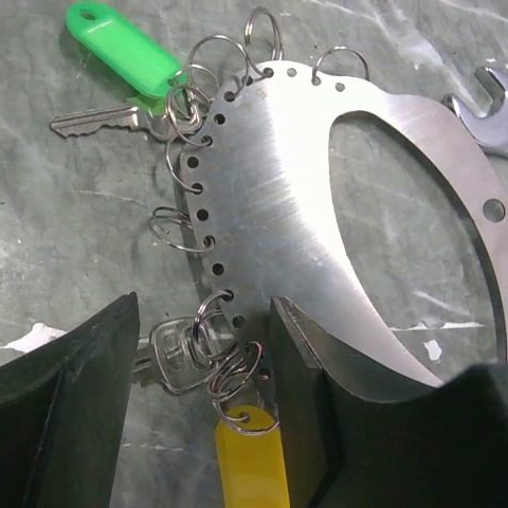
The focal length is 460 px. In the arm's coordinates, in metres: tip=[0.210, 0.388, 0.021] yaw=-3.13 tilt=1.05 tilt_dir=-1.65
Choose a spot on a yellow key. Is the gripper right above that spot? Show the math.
Yellow key: at (249, 454)
Where the gripper would land: (201, 310)
Error right in the picture ≈ 0.014 m
Error up in the picture ≈ -0.045 m
Picture right, in the arm's axes = (cos(yaw), sin(yaw)) = (cos(-3.13), sin(-3.13)) = (-1.000, -0.012)
Picture up, in the arm's axes = (-sin(yaw), cos(yaw)) = (0.012, -1.000)
Move = error right × picture right + error up × picture up = 0.014 × (-1.000, -0.012) + (-0.045) × (0.012, -1.000) = (-0.015, 0.045) m
New position = tip + move = (0.210, 0.388) + (-0.015, 0.045) = (0.195, 0.433) m
Distance to move = √((-0.015)² + 0.045²) = 0.047 m
Lined up (within 0.02 m)? 0.047 ≥ 0.02, so no
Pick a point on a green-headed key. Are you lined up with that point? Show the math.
Green-headed key: at (125, 48)
Where the gripper would land: (201, 310)
Error right in the picture ≈ -0.028 m
Error up in the picture ≈ 0.090 m
Picture right, in the arm's axes = (cos(yaw), sin(yaw)) = (cos(-3.13), sin(-3.13)) = (-1.000, -0.012)
Picture up, in the arm's axes = (-sin(yaw), cos(yaw)) = (0.012, -1.000)
Move = error right × picture right + error up × picture up = -0.028 × (-1.000, -0.012) + 0.090 × (0.012, -1.000) = (0.029, -0.090) m
New position = tip + move = (0.210, 0.388) + (0.029, -0.090) = (0.239, 0.298) m
Distance to move = √(0.029² + (-0.090)²) = 0.095 m
Lined up (within 0.02 m)? 0.095 ≥ 0.02, so no
